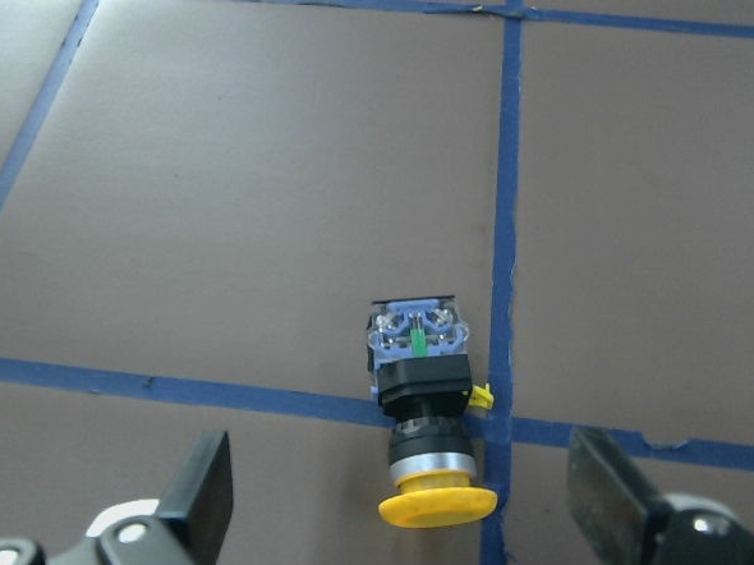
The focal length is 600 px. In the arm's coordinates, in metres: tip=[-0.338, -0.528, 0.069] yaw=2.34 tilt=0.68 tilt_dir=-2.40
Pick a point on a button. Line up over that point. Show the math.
Button: pixel (424, 409)
Where the gripper would land: (390, 482)
Gap right in the image ~ 0.012 m
Gap up in the image ~ 0.024 m
Image right, in the arm's axes = (cos(yaw), sin(yaw)) = (cos(2.34), sin(2.34)) = (-0.696, 0.718)
Image up, in the arm's axes = (-sin(yaw), cos(yaw)) = (-0.718, -0.696)
Move = gap right * image right + gap up * image up = 0.012 * (-0.696, 0.718) + 0.024 * (-0.718, -0.696) = (-0.026, -0.008) m
New position = tip + move = (-0.338, -0.528) + (-0.026, -0.008) = (-0.364, -0.536) m
Length of the move = sqrt((-0.026)**2 + (-0.008)**2) = 0.027 m
Lined up before the move (within 0.02 m)? 0.027 >= 0.02, so no
